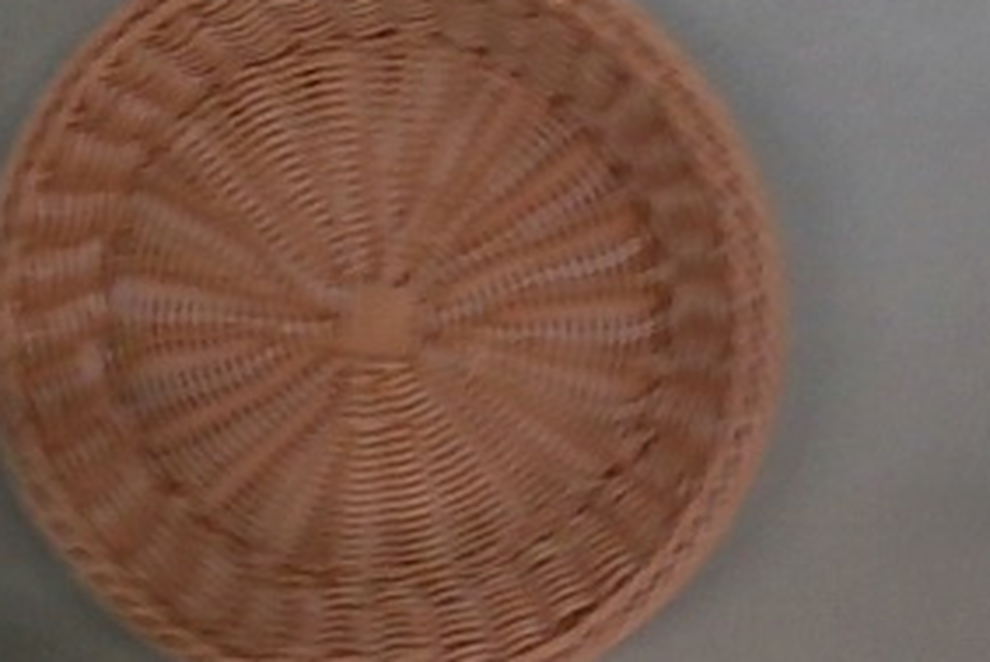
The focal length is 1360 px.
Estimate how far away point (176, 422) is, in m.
0.546
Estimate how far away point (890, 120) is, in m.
0.530
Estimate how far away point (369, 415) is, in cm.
54.4
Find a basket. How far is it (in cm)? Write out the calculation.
Position in the image: (376, 309)
Edges: (99, 33), (663, 597)
Apparent size = sqrt((663 - 99)**2 + (597 - 33)**2) = 798 px
Actual size ~ 29.0 cm
Distance from the camera = focal length * actual size / apparent size = 1360 * 29.0 / 798 = 49.4 cm
